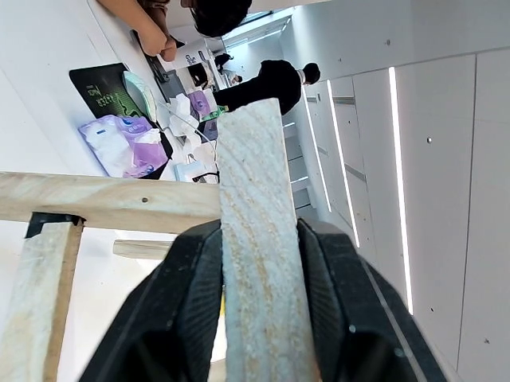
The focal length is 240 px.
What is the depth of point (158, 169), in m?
0.520
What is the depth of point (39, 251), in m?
0.116
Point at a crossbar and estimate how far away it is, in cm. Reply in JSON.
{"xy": [111, 204], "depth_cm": 11.6}
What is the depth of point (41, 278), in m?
0.111
